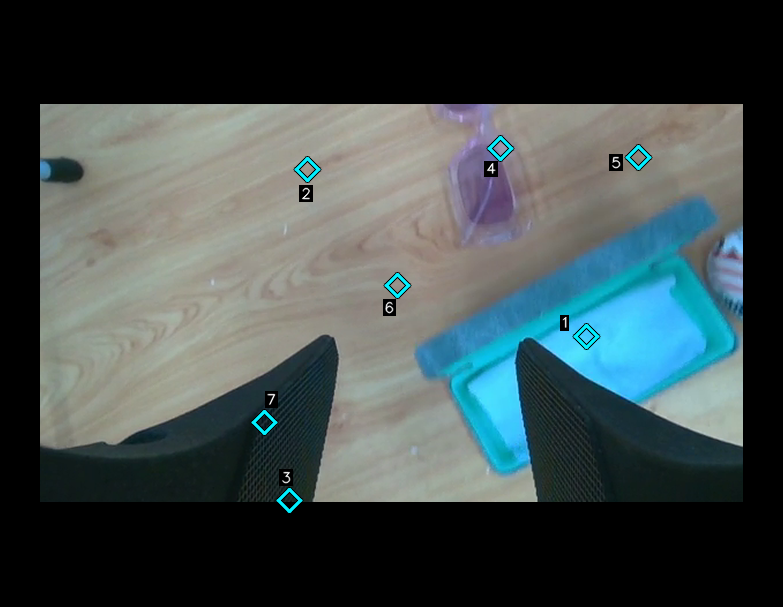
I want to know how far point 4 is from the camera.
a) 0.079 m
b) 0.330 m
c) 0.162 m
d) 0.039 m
b
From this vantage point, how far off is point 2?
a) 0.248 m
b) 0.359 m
b
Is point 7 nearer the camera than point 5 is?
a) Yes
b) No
a
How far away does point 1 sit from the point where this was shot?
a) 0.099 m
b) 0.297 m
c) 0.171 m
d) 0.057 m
b
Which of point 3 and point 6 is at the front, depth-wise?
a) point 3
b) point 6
a
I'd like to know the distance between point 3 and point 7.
0.024 m
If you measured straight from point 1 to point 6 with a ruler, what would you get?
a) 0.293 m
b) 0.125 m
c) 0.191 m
b
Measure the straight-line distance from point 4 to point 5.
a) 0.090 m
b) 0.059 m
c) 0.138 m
a
